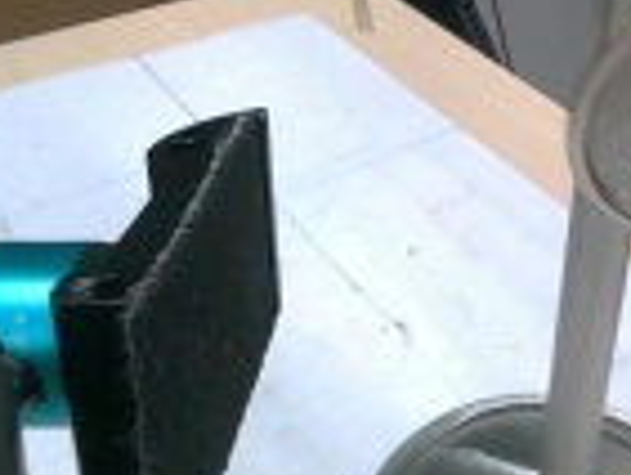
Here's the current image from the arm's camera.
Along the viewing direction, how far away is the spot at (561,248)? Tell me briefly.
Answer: It's about 505 millimeters away.
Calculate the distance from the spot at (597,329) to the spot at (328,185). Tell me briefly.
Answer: approx 285 millimeters
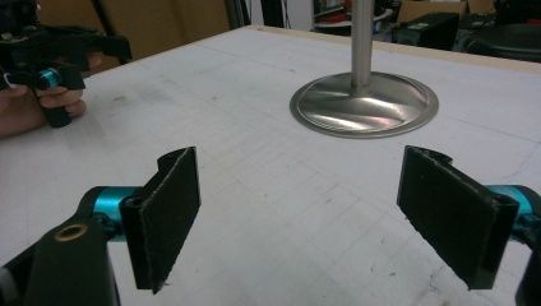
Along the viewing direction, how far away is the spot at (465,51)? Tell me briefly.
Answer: It's about 1008 millimeters away.
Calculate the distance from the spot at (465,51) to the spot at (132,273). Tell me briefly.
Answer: approx 1241 millimeters
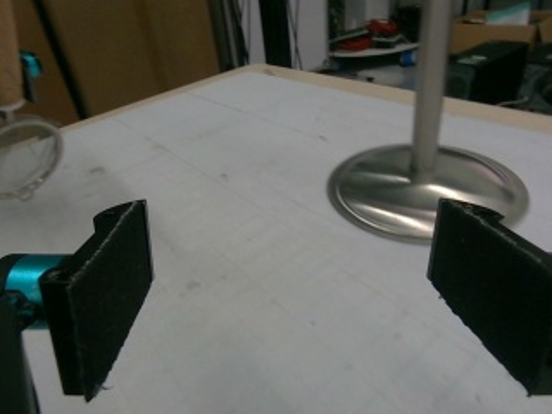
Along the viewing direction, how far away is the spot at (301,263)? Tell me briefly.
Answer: It's about 254 millimeters away.
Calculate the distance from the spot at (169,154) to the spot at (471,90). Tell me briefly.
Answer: approx 1462 millimeters
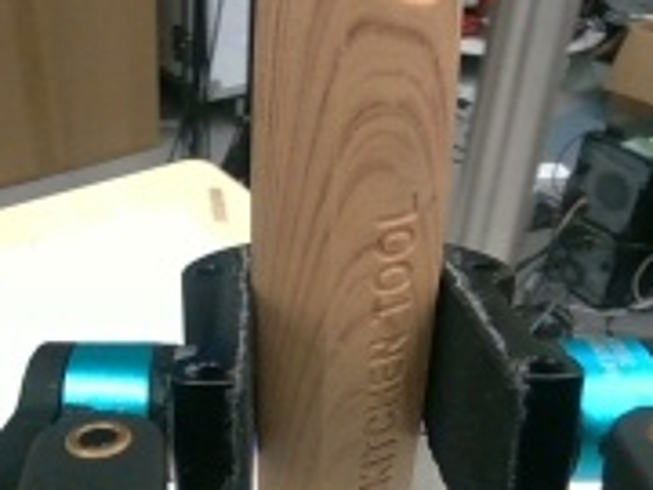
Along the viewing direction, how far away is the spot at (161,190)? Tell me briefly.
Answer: It's about 783 millimeters away.
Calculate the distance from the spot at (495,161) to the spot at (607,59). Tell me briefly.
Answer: approx 3310 millimeters
